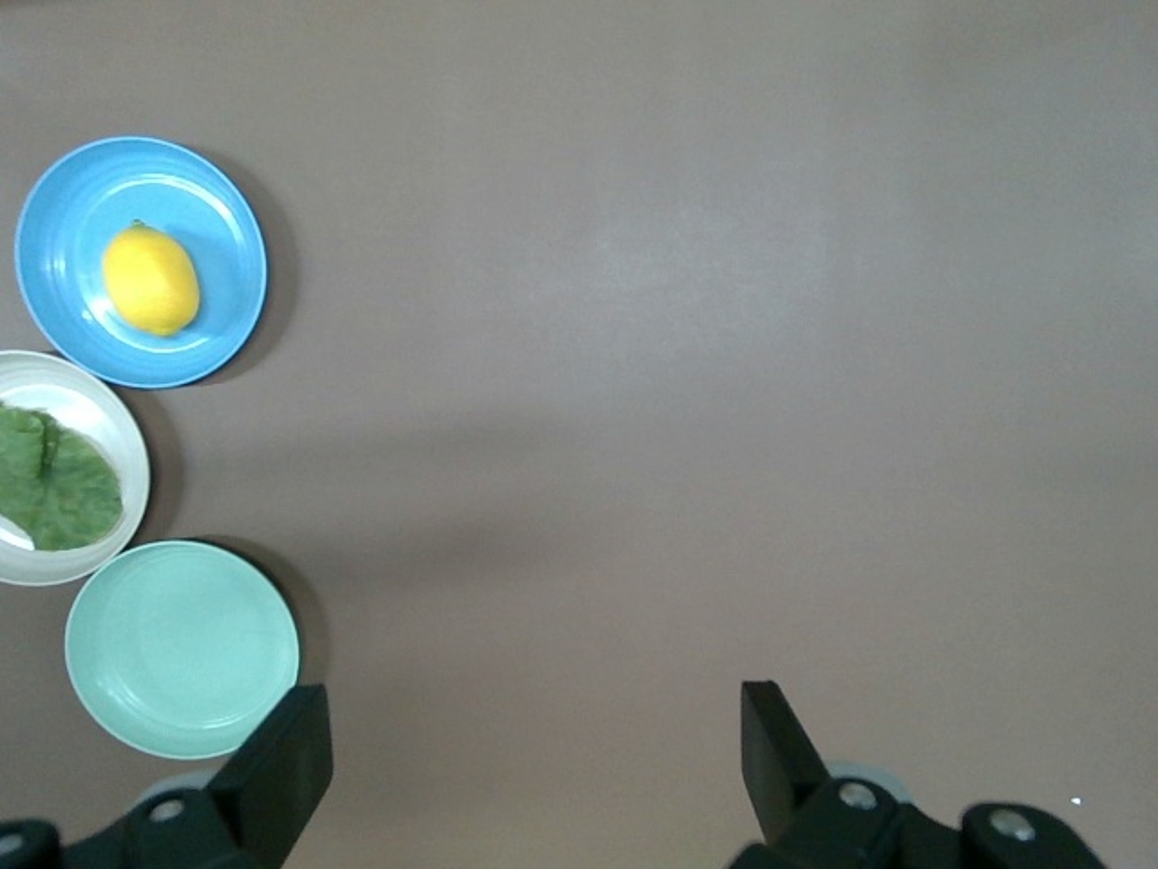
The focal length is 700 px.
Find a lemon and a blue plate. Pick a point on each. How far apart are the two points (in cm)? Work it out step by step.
Lemon: pixel (149, 279), depth ≈ 52.6 cm
Blue plate: pixel (71, 214), depth ≈ 56.3 cm
Gap across the image ≈ 10.6 cm
Depth gap = 56.3 − 52.6 = 3.7 cm
Straight-line distance = √(gap across the image² + depth gap²) = √(10.6² + 3.7²) = 11.2 cm
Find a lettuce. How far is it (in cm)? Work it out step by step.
Position in the image: (60, 484)
Edges: (61, 424), (61, 549)
Apparent size = 549 − 424 = 125 px
Real size ≈ 10.8 cm
Depth = focal length × real size / apparent size = 700 × 10.8 / 125 = 60.5 cm
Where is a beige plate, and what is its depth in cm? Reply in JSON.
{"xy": [76, 397], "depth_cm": 58.4}
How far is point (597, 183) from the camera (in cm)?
58.4
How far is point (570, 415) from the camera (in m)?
0.609
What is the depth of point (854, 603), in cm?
63.9
